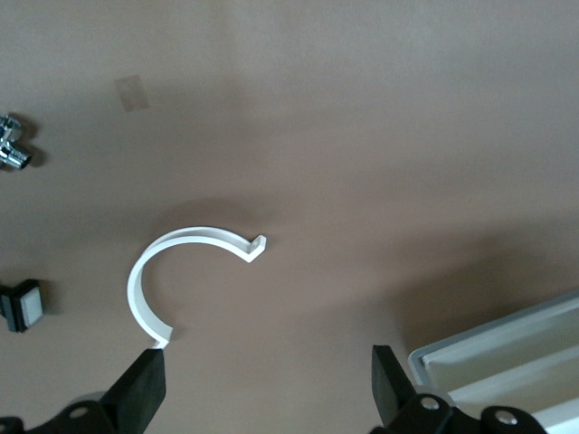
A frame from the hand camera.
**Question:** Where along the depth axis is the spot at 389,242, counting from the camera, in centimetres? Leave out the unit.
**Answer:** 41.1

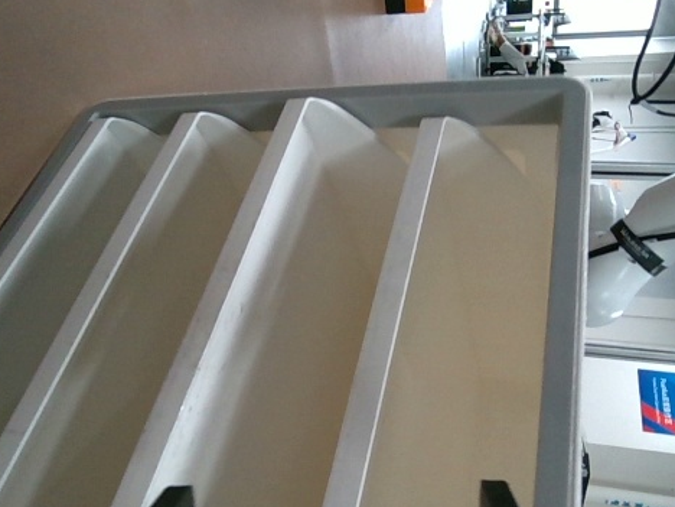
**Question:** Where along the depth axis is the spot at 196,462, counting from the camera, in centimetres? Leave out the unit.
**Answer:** 20.4

